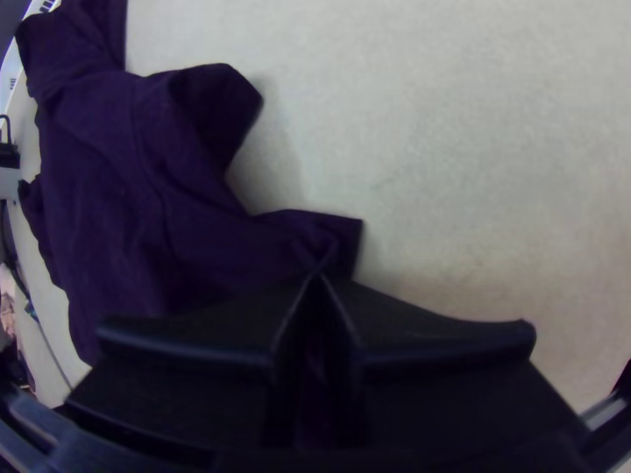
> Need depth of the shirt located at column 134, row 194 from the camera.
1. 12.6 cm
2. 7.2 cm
1. 12.6 cm
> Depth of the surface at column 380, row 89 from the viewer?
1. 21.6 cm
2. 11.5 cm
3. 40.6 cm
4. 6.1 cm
2. 11.5 cm
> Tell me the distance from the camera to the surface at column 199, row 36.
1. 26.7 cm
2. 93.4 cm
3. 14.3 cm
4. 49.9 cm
3. 14.3 cm
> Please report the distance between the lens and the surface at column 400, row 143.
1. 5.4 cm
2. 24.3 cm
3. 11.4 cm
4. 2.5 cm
3. 11.4 cm
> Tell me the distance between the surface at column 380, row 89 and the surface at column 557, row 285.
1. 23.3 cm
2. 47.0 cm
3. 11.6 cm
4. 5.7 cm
3. 11.6 cm
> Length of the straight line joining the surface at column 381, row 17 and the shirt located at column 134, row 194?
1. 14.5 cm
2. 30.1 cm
1. 14.5 cm
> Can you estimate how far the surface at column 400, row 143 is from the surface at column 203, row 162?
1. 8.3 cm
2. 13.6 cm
1. 8.3 cm
